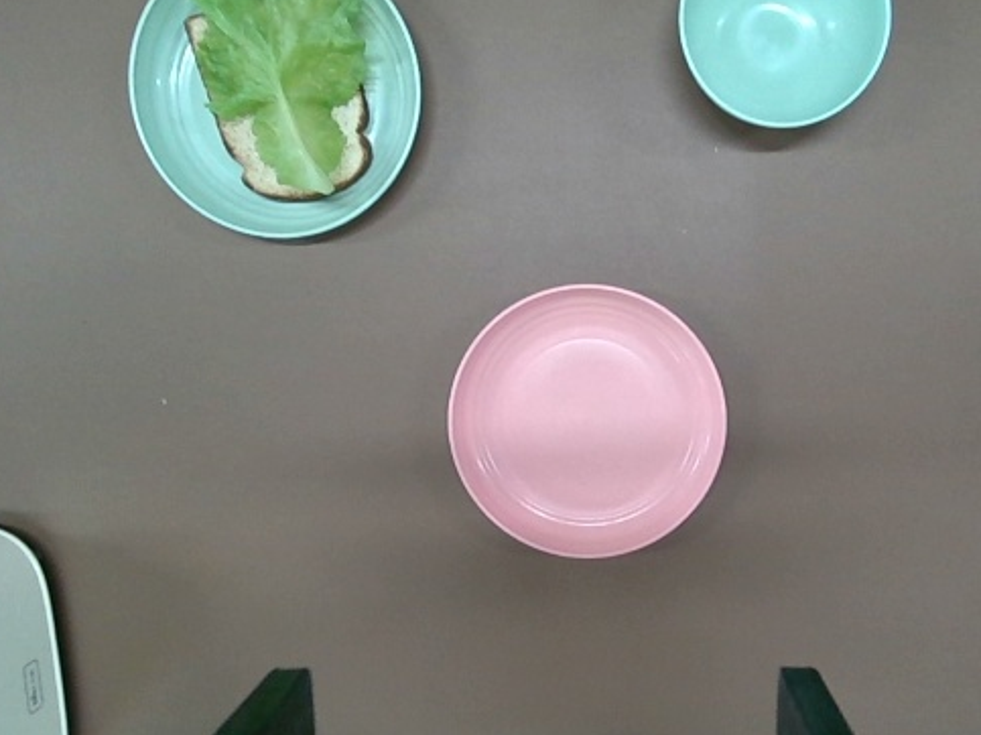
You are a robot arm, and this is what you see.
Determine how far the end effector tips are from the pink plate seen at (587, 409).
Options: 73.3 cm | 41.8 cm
41.8 cm
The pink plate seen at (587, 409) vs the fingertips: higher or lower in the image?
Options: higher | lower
higher
